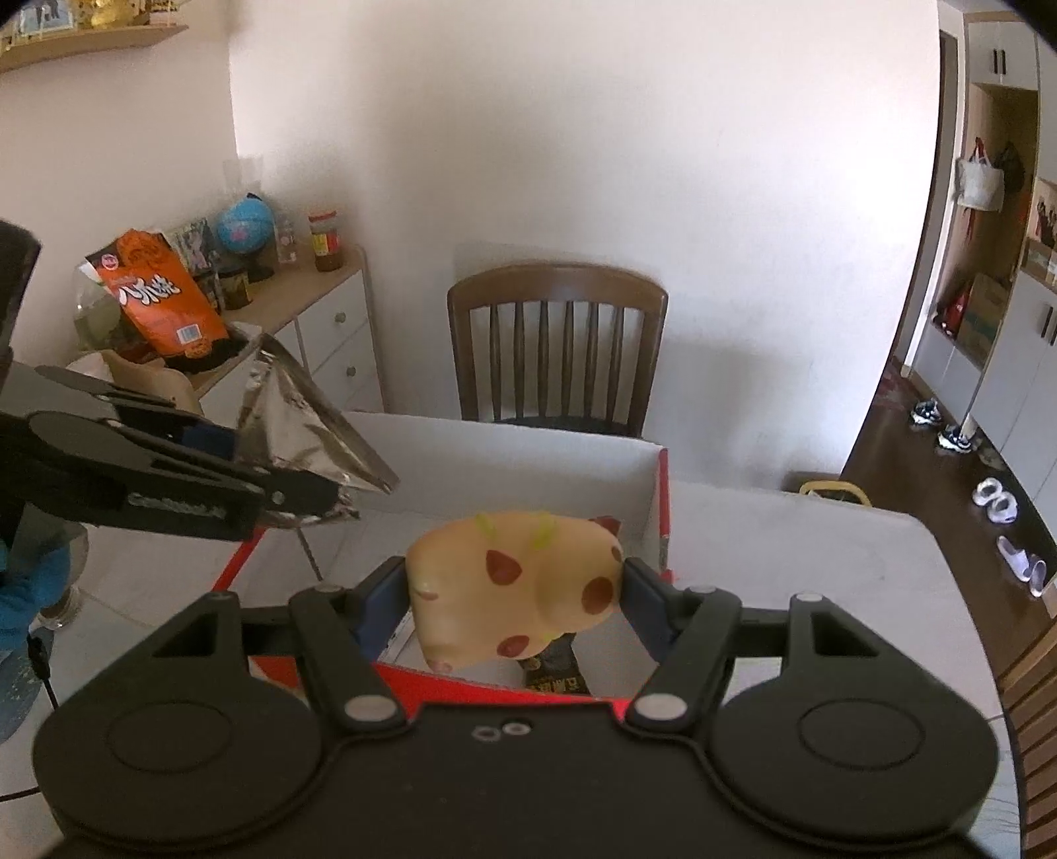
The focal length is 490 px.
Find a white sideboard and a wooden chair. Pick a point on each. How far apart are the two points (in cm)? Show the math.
White sideboard: at (316, 330), depth: about 90.3 cm
Wooden chair: at (567, 284), depth: about 95.5 cm
Gap across the image: about 51.0 cm
Depth gap = 95.5 - 90.3 = 5.2 cm
Straight-line distance = sqrt(gap across the image^2 + depth gap^2) = sqrt(51.0^2 + 5.2^2) = 51.3 cm
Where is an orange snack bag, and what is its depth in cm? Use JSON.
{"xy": [157, 298], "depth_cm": 53.9}
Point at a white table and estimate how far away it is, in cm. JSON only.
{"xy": [793, 549], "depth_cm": 41.2}
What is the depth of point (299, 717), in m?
0.05
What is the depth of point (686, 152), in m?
0.79
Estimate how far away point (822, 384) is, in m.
1.03
